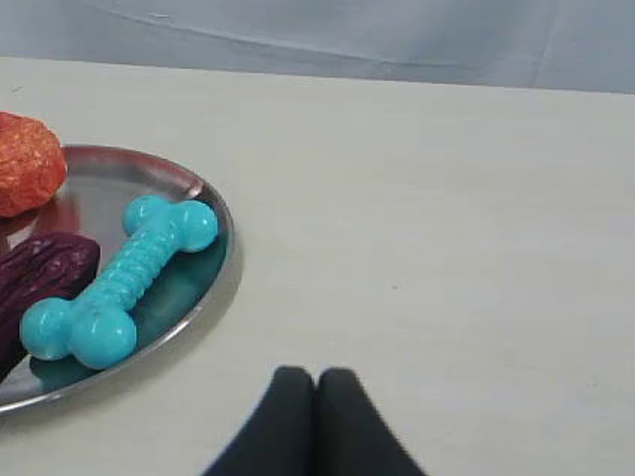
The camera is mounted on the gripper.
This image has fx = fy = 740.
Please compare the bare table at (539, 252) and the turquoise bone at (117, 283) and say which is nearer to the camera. The turquoise bone
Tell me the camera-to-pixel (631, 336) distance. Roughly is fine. 39 cm
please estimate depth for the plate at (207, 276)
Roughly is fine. 42 cm
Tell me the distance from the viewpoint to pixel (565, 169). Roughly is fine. 54 cm
